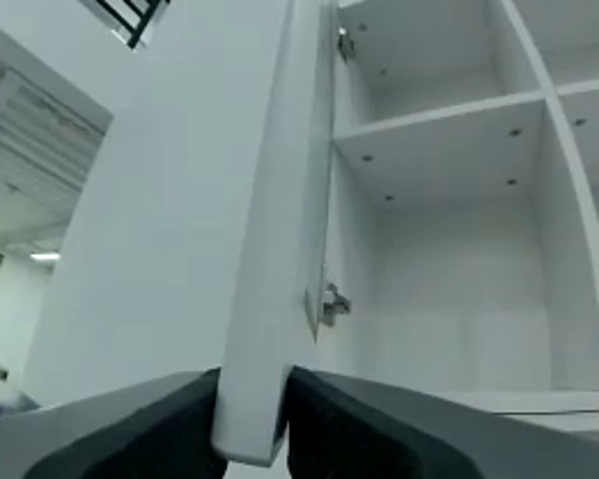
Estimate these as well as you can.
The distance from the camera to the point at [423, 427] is 0.07 meters.
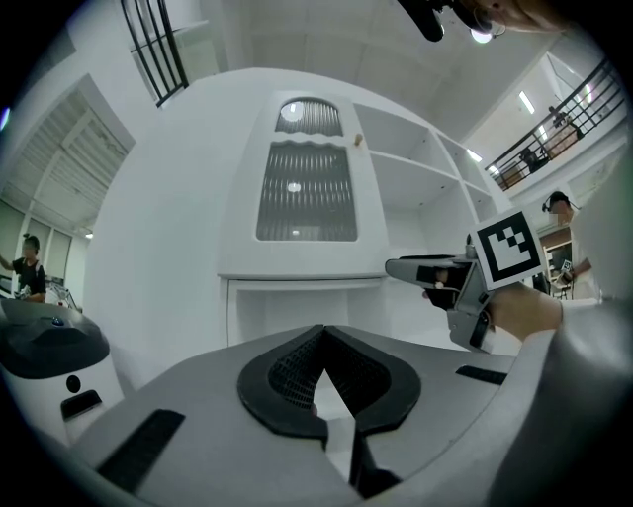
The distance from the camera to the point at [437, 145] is 0.44 meters.
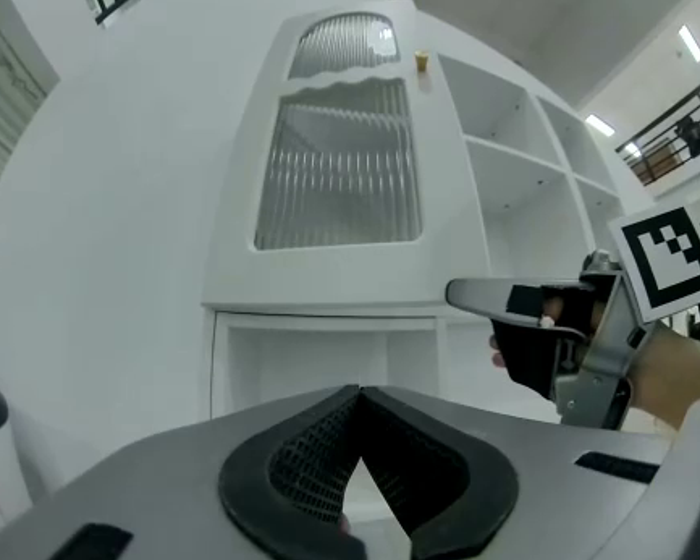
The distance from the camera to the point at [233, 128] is 0.57 meters.
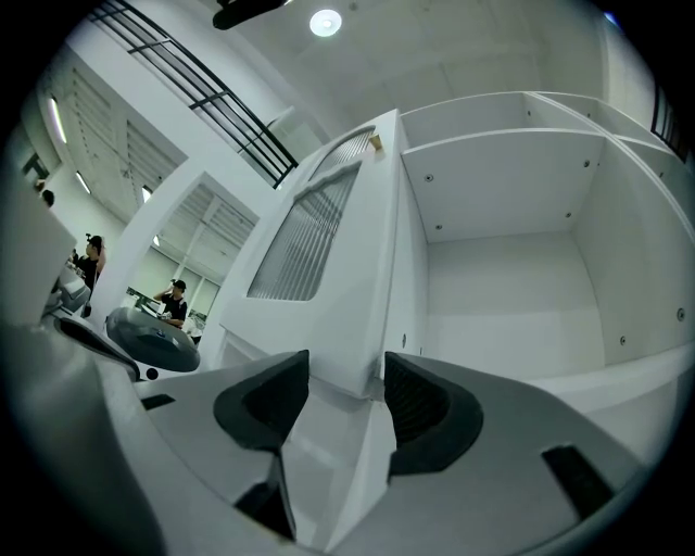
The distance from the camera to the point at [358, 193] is 0.15 meters.
